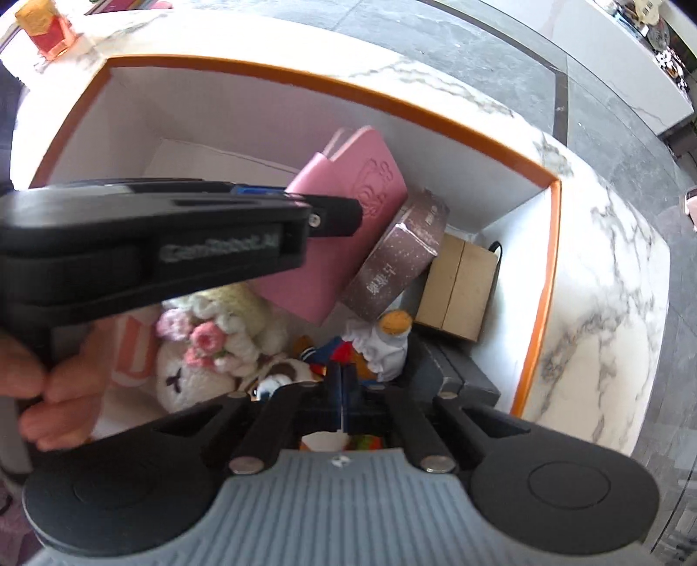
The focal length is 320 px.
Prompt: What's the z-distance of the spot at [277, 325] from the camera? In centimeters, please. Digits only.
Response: 19.9

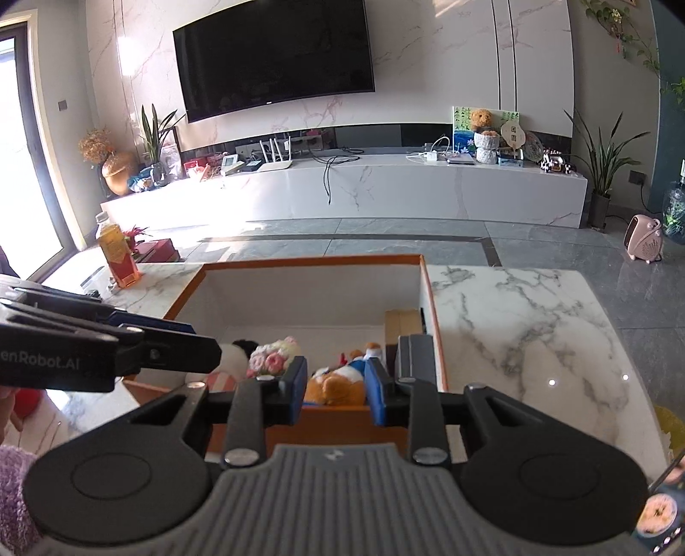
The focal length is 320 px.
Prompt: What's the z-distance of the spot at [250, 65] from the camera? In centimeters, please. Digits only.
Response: 149.6

